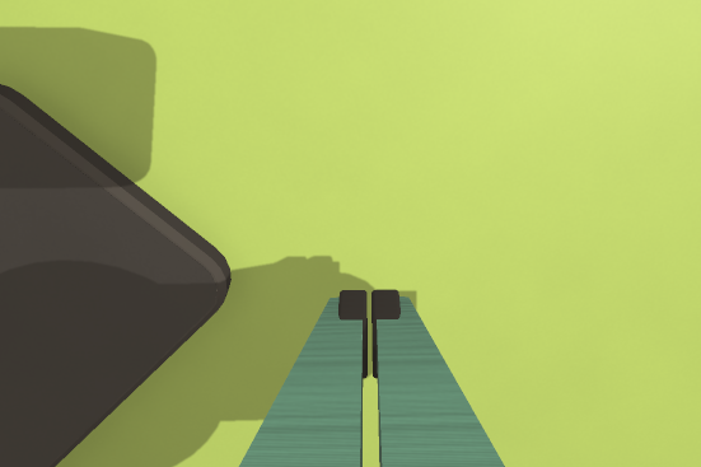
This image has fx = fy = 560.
How far past the fingertips, in the pointing direction, is the phone?
~1.7 cm.
Determine the left-right offset of the phone from the fingertips.
8.4 cm left.
Exercise: find the lateral displacement from the fingertips to the surface at x=42, y=432.
8.4 cm left.
